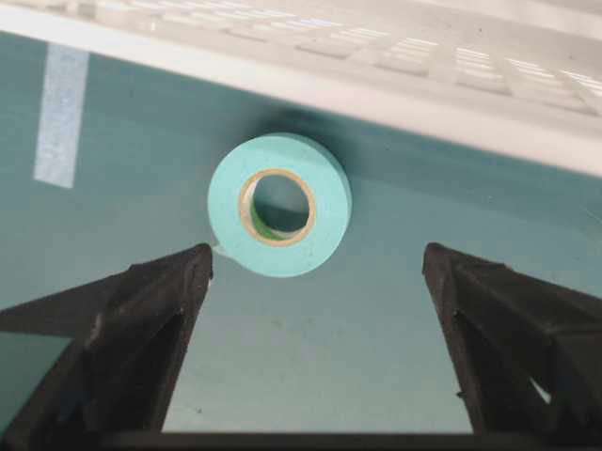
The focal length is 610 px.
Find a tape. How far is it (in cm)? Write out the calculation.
Location: (273, 253)
Edges: (208, 205), (351, 205)
Apparent span = 351 - 208 = 143 px
Physical span ≈ 5.4 cm
Distance from the camera = focal length * physical span / apparent span = 610 * 5.4 / 143 = 23.0 cm
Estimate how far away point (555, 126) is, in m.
0.092
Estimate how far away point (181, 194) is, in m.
0.245
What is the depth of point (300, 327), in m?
0.250
